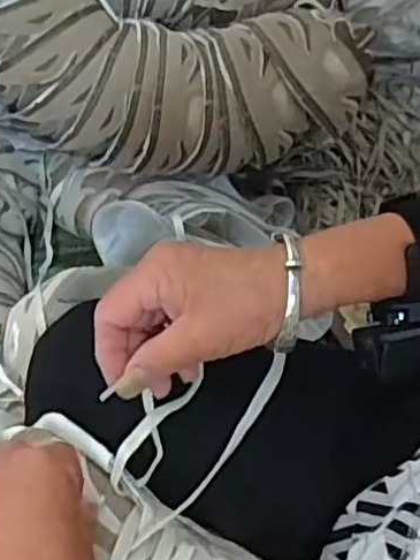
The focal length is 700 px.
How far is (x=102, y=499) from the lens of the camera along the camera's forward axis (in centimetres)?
39.1

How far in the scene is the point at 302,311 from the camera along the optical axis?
1.225ft

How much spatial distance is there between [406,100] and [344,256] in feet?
2.652

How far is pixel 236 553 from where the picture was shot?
1.386ft

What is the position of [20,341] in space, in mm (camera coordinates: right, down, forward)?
(-185, 59, 678)

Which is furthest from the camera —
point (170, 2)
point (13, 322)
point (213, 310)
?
point (170, 2)

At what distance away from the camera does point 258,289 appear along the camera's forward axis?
36.2 cm

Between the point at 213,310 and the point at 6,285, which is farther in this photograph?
the point at 6,285

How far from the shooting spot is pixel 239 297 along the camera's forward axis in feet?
1.183

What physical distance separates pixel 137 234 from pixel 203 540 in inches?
16.72

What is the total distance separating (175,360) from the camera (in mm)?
373

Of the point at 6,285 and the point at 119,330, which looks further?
the point at 6,285

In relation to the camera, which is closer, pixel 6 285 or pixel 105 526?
pixel 105 526

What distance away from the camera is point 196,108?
723 millimetres

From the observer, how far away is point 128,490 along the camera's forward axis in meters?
0.400

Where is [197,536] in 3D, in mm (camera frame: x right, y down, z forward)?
(-8, 147, 419)

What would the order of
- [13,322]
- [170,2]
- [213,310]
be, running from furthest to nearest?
[170,2] → [13,322] → [213,310]

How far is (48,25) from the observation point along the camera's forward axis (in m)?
0.686

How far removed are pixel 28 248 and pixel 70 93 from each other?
0.820ft

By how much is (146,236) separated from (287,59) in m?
0.245

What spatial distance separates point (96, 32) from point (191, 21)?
132 mm

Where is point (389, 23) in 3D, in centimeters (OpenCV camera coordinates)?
(24.1, -34.6, 94.3)

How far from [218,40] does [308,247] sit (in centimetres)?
43.3
